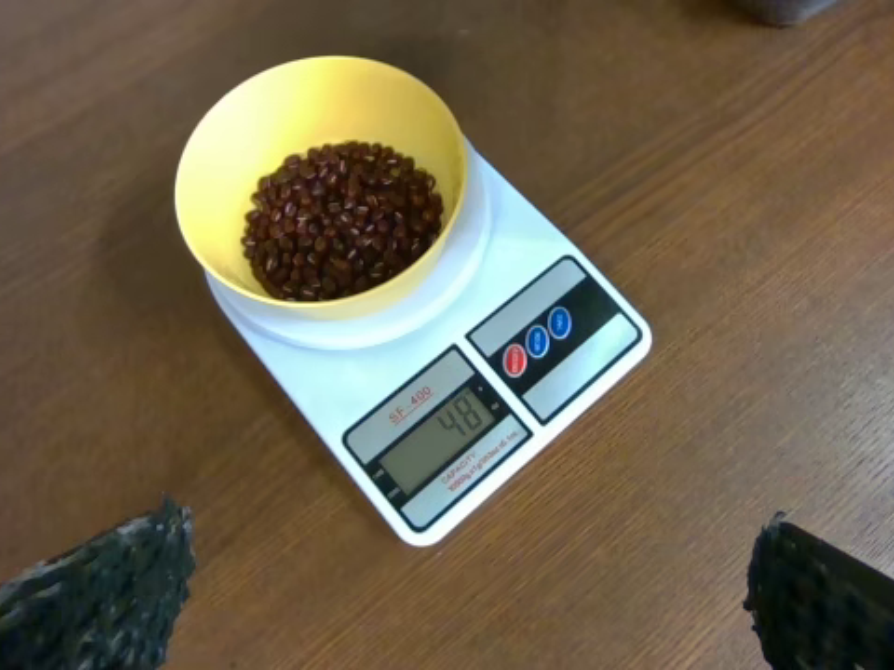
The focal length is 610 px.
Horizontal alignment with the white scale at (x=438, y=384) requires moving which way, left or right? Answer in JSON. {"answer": "left"}
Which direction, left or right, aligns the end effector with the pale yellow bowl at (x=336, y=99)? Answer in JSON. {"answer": "left"}
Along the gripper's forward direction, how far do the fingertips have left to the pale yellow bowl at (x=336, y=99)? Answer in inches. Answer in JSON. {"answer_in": 9.1}
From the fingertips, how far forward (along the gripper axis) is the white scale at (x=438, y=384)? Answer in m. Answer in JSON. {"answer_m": 0.170}
